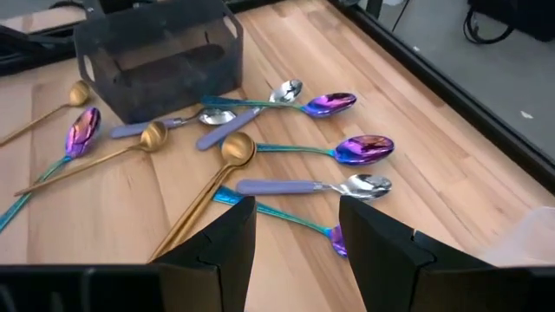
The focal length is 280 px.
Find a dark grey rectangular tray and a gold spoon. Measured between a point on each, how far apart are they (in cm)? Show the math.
Dark grey rectangular tray: at (160, 61), depth ≈ 44.1 cm
Gold spoon: at (204, 195), depth ≈ 31.7 cm
Difference across the image ≈ 21.9 cm
Depth difference = 44.1 − 31.7 = 12.4 cm
Total distance = √(difference across the image² + depth difference²) = √(21.9² + 12.4²) = 25.2 cm
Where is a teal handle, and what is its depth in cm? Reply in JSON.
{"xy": [282, 217], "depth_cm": 30.0}
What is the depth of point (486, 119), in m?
0.352
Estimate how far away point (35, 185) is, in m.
0.328
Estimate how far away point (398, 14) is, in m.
2.133
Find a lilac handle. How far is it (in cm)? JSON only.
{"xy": [312, 185], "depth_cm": 31.7}
